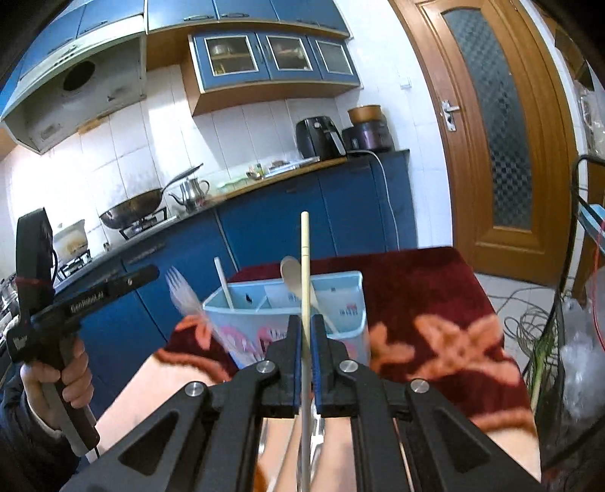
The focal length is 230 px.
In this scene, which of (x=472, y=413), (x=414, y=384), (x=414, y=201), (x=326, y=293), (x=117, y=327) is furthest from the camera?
(x=414, y=201)

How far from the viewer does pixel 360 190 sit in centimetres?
112.5

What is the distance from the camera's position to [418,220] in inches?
58.23

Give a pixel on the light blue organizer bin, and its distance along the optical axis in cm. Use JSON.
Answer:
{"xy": [340, 302], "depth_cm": 26.5}

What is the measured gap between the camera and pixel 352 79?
1.188m

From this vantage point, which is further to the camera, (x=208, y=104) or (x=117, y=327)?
(x=208, y=104)

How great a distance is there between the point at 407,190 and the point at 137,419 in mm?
1644

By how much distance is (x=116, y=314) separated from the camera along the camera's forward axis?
0.605 meters

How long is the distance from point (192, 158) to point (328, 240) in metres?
0.869

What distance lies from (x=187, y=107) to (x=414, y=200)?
1.566 meters

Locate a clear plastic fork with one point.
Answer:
[185, 291]

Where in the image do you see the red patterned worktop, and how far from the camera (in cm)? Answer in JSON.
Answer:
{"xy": [434, 287], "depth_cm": 33.8}

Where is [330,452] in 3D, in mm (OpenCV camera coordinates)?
(25, 178, 163)

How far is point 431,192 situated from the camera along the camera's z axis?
129.8 cm

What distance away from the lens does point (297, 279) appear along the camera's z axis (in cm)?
25.9

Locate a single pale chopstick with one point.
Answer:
(304,265)

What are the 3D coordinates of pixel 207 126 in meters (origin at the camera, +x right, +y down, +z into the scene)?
(-0.548, -0.780, 1.079)

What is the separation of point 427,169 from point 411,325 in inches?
52.55

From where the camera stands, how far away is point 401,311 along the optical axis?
0.318 meters

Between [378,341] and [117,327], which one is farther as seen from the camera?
[117,327]

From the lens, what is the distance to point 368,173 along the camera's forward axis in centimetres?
113.7
